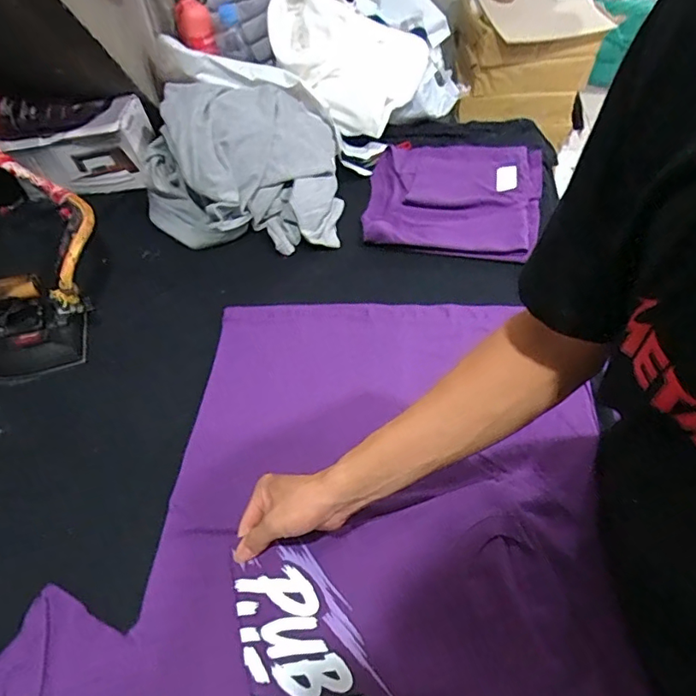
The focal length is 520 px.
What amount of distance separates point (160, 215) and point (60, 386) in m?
0.35

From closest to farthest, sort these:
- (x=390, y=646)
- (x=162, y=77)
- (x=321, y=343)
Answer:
(x=390, y=646) < (x=321, y=343) < (x=162, y=77)

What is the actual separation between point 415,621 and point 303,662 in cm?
11.7

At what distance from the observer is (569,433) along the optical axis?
2.076 ft

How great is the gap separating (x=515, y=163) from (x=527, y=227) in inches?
6.39

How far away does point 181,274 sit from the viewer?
90.2 centimetres

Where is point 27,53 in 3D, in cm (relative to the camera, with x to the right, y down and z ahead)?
(-47.5, -43.5, 83.0)

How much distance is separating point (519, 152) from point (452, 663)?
0.86m

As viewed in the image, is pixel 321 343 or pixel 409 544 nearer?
pixel 409 544

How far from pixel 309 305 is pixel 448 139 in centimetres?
51.6

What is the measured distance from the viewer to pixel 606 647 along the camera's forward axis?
0.47m

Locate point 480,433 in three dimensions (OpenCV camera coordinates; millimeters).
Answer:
(124, 80, 480)

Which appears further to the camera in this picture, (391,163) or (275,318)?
(391,163)

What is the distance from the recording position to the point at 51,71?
2.913 feet

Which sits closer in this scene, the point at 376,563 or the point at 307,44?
the point at 376,563

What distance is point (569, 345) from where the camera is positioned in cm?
45.8

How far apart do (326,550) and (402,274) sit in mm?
469

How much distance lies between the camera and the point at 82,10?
3.080 ft

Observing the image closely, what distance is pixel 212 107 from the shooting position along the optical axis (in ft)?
3.06

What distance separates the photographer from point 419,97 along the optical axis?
1080 mm

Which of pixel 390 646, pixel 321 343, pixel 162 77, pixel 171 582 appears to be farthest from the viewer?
pixel 162 77

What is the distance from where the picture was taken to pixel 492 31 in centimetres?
148.9

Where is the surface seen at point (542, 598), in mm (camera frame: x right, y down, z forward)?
(199, 256, 511)
